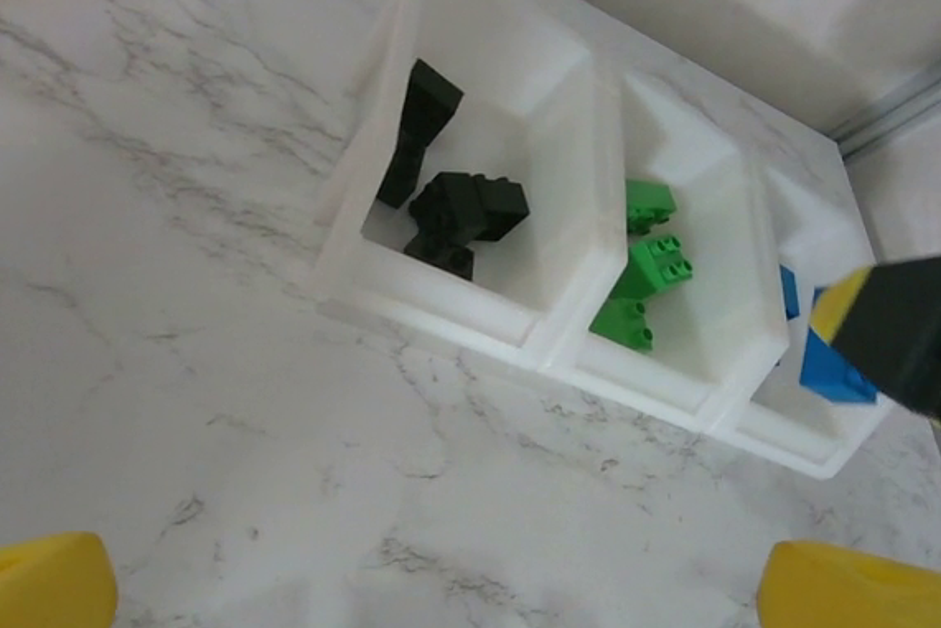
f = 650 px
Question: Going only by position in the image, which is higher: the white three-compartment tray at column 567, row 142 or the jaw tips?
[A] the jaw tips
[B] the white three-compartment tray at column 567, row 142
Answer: [B]

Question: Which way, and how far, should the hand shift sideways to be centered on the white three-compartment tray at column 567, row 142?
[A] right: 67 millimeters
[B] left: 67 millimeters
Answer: [A]

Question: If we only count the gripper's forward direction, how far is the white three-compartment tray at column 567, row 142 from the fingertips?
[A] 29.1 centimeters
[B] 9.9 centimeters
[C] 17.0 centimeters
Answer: [A]

